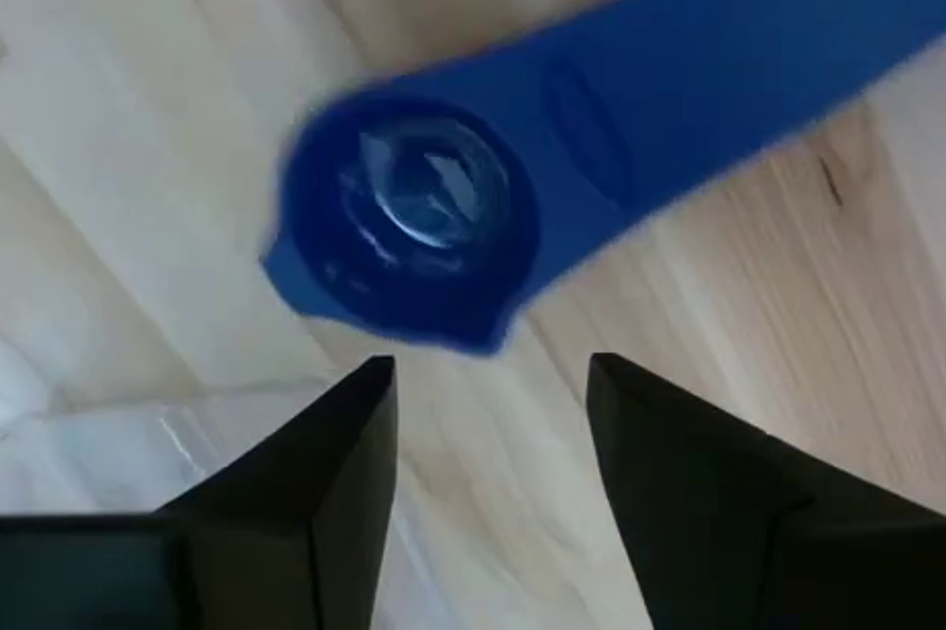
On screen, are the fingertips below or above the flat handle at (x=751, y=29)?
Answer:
Below
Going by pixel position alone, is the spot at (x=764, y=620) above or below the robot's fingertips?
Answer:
Below
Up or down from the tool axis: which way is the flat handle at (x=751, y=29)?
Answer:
Up
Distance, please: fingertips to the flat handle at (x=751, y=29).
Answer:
Roughly 7.4cm
